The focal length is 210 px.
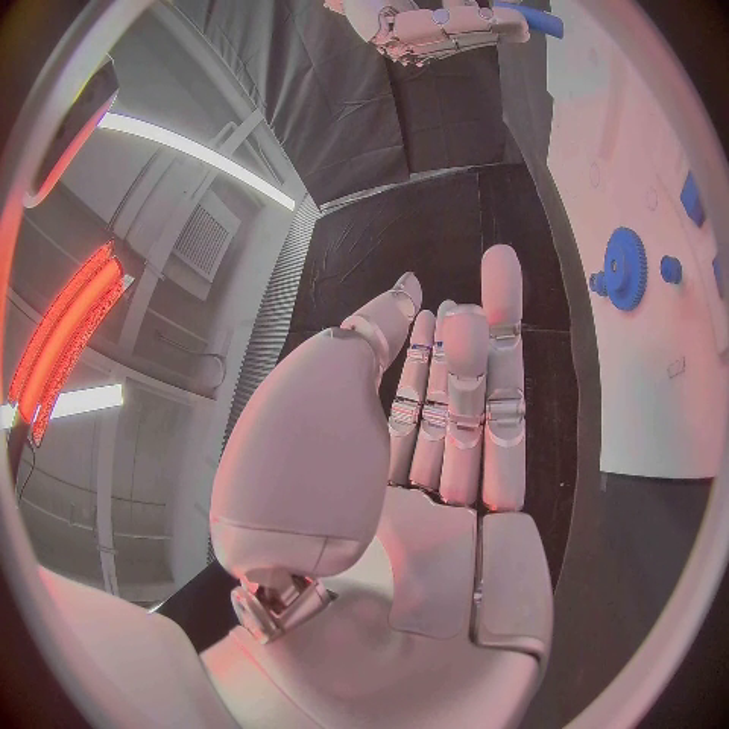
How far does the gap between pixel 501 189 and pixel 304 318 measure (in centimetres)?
122.2

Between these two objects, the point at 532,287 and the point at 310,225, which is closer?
the point at 532,287

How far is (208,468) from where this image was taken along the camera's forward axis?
115.8 centimetres

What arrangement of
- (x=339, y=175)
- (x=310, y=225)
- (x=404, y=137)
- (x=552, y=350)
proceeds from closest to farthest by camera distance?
(x=552, y=350)
(x=404, y=137)
(x=339, y=175)
(x=310, y=225)

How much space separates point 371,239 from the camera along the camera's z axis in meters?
1.03

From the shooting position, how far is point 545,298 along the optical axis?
62.3cm

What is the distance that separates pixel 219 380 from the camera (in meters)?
1.25

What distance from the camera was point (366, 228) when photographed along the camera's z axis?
1.07m

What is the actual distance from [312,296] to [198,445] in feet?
4.17

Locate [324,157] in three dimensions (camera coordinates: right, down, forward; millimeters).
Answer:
(-271, -1041, 1009)

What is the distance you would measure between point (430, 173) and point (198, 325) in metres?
1.88

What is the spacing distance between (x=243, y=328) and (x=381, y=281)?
40.30 inches

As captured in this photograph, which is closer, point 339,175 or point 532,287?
point 532,287

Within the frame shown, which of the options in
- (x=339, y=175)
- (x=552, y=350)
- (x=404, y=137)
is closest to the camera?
(x=552, y=350)

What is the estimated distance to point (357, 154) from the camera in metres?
0.99

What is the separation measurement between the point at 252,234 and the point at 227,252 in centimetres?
31.8

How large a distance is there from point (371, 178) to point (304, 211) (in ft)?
2.03

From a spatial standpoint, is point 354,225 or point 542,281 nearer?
point 542,281

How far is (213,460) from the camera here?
1151 mm

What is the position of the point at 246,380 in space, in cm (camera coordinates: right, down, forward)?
(-74.9, 6.6, 114.2)

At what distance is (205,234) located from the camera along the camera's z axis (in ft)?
4.04

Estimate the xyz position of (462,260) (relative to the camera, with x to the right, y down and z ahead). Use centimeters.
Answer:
(40.8, -36.9, 79.2)

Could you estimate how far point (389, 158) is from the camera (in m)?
1.00
